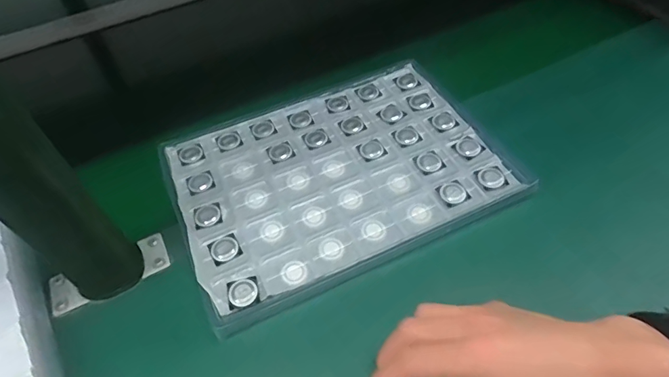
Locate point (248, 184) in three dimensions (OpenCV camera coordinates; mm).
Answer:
(-86, -4, 446)

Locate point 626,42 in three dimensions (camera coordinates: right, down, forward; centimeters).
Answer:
(43.4, -21.7, 66.4)

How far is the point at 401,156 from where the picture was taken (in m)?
0.455

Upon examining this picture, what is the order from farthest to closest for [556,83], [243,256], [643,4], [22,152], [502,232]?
[502,232] → [556,83] → [643,4] → [243,256] → [22,152]

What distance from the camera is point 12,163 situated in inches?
10.05

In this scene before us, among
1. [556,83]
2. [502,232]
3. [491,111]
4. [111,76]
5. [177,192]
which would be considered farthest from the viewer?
[111,76]

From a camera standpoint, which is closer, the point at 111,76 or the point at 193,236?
the point at 193,236

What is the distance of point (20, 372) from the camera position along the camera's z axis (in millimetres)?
319

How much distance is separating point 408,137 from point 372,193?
0.084m

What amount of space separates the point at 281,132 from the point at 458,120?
0.193m

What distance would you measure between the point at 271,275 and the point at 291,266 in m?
0.018

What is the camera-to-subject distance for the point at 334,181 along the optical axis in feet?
1.449

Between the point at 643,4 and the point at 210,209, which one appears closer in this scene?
the point at 210,209

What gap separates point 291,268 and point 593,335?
0.227 metres

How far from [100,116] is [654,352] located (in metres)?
1.306

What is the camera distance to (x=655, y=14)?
0.613m

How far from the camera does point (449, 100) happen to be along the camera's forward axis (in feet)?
1.644

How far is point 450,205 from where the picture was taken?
41.5cm

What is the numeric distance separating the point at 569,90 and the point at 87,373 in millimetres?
801

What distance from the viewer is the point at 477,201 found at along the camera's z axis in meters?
0.414

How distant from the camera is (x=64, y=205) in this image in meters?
0.295

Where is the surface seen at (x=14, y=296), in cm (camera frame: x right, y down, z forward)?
(-25.3, 8.5, 35.3)
